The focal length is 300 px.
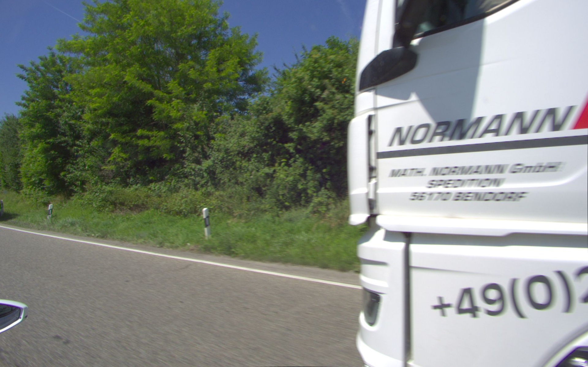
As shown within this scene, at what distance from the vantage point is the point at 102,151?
17.2m

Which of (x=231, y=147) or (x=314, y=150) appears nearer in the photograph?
(x=314, y=150)

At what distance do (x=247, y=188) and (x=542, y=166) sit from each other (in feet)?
33.9

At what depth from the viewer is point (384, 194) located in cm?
874

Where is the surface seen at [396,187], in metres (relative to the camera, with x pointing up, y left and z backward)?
(0.04, -2.92, -8.56)

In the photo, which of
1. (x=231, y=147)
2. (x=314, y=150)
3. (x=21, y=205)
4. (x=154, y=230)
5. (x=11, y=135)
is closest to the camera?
(x=154, y=230)

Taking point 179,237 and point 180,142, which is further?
point 180,142

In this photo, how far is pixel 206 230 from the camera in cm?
792

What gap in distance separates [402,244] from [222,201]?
6192mm

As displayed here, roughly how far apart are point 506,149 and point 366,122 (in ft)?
26.2

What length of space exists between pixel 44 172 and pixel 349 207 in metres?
23.7

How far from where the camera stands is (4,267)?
5945 millimetres

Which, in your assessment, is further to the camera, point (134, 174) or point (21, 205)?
point (21, 205)

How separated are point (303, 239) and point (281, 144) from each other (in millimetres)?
4457

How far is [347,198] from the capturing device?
954 cm

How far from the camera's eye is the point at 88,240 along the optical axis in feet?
30.6

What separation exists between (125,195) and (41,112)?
398 inches

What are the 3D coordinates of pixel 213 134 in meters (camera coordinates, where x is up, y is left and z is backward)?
(2.33, 3.59, -13.37)

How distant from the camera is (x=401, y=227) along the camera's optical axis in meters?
7.70

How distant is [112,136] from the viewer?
16.9 m

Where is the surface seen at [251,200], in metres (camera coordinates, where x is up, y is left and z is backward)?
(-0.40, 1.56, -10.89)

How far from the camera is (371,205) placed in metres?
8.79

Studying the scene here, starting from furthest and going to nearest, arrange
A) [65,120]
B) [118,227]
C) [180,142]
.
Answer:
[65,120], [180,142], [118,227]
